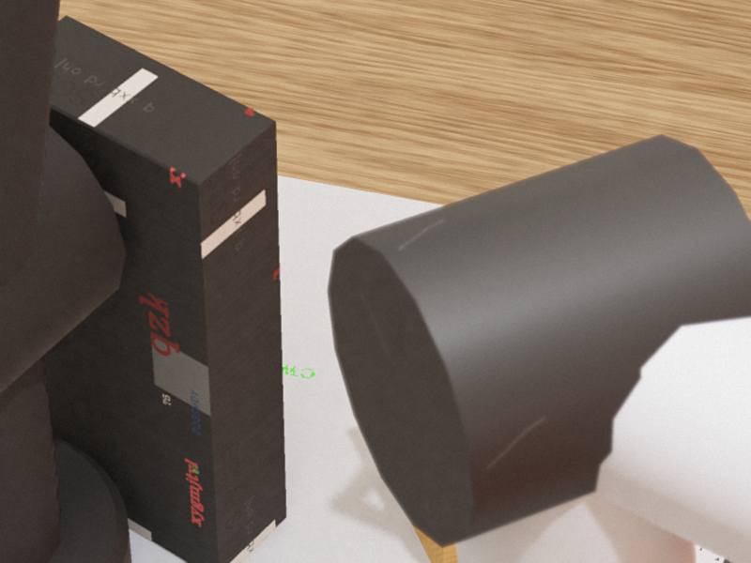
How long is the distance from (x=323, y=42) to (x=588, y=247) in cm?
213.0

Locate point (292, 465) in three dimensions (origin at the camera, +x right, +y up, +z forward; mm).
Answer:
(-31, -68, 1018)

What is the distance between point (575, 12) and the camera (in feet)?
8.881

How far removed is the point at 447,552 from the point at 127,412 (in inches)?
4.81

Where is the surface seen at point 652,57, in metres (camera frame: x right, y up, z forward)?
(0.267, 0.215, 2.657)

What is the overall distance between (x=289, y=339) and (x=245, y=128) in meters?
0.213

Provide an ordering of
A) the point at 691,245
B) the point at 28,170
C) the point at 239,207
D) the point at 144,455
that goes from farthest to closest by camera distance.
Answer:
the point at 144,455
the point at 239,207
the point at 28,170
the point at 691,245

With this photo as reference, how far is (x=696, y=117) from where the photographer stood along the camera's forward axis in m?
2.593

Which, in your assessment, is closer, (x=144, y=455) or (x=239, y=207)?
(x=239, y=207)

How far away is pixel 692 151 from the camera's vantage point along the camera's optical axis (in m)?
0.576

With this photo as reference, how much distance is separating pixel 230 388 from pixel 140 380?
3.3 cm

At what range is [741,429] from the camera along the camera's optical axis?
1.805 ft

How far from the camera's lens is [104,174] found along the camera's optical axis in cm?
87.5

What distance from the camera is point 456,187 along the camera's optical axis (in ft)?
8.273

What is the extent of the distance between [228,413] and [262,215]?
3.06 inches

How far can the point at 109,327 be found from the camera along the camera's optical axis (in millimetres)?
926

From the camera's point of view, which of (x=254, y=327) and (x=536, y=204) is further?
(x=254, y=327)

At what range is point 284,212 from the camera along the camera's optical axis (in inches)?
44.01

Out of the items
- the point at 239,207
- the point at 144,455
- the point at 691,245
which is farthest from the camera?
the point at 144,455

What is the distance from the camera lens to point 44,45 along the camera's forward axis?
768mm

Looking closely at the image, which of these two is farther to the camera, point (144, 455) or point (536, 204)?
point (144, 455)

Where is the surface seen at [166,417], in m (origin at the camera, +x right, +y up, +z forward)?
(-0.071, -0.046, 0.936)

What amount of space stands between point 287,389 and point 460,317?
0.506 metres
